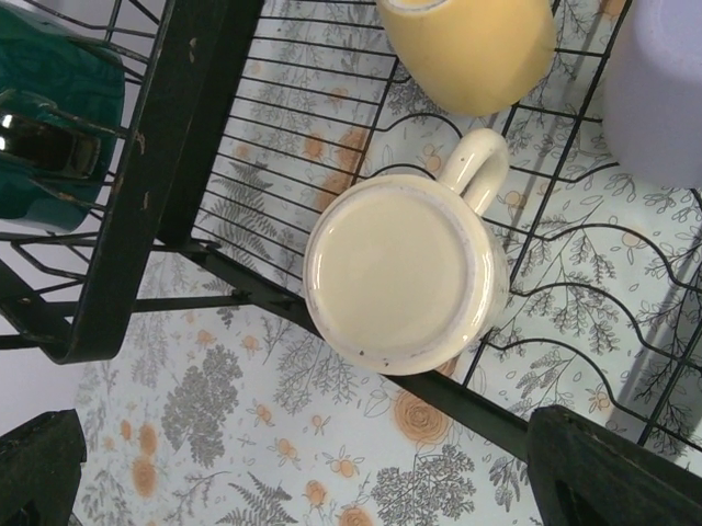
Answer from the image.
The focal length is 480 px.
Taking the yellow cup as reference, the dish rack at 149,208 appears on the left side in the photo.
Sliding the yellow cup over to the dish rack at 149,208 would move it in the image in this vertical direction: down.
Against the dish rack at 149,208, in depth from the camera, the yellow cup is farther.
